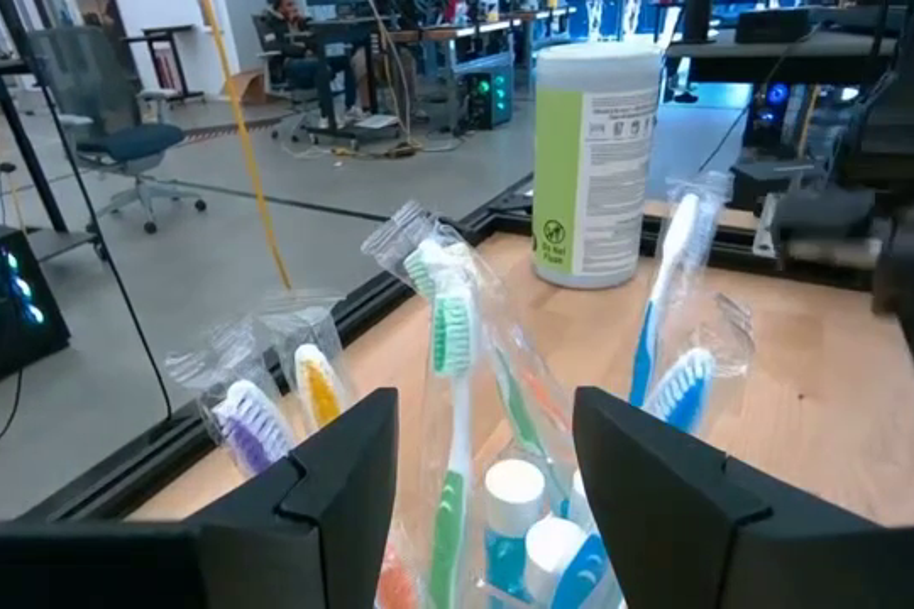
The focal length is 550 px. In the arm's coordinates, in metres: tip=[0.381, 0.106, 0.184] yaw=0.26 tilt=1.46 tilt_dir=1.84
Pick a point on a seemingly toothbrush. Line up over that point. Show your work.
Seemingly toothbrush: pixel (324, 398)
Spot straight below the gripper: below the picture
Error right in the picture ≈ -0.044 m
Error up in the picture ≈ 0.045 m
Picture right, in the arm's axes = (cos(yaw), sin(yaw)) = (cos(0.26), sin(0.26)) = (0.966, 0.257)
Picture up, in the arm's axes = (-sin(yaw), cos(yaw)) = (-0.257, 0.966)
Move = error right * picture right + error up * picture up = -0.044 * (0.966, 0.257) + 0.045 * (-0.257, 0.966) = (-0.054, 0.032) m
New position = tip + move = (0.381, 0.106) + (-0.054, 0.032) = (0.327, 0.138) m
Length of the move = sqrt((-0.054)^2 + 0.032^2) = 0.063 m
Lined up already (within 0.02 m)? 0.063 >= 0.02, so no
